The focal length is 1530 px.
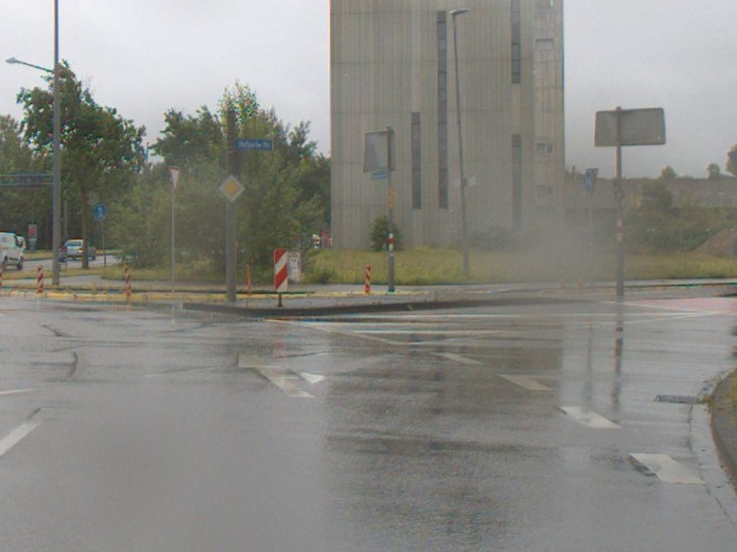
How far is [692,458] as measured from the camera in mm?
10542

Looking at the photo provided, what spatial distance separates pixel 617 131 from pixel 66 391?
25.4m

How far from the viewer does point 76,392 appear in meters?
13.4

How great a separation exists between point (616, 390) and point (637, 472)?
2750 centimetres

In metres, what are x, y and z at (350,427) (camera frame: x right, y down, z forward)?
(-0.35, 2.65, 28.22)

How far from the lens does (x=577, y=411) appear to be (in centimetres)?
1281

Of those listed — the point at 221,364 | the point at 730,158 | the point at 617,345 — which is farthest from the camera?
the point at 730,158

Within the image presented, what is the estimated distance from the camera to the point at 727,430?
37.1ft

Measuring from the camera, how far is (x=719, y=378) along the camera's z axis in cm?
1578

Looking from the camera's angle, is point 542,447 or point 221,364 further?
point 221,364

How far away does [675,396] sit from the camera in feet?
48.4

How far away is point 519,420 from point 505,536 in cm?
448

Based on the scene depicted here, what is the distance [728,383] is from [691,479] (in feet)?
17.4

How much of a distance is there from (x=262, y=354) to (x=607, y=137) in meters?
12.4

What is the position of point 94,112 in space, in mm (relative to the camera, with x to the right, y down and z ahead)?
(-14218, -8079, 78141)

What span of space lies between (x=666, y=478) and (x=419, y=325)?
1561cm

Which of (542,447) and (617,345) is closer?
(542,447)

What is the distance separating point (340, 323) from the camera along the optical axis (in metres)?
25.4

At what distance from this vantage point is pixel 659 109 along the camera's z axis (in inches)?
1416

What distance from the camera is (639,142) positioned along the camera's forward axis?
36.4 meters

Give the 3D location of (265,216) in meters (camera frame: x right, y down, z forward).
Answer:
(-3.44, -1.88, 50.58)

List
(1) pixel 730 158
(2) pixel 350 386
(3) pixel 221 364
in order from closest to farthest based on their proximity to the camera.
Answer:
(2) pixel 350 386, (3) pixel 221 364, (1) pixel 730 158
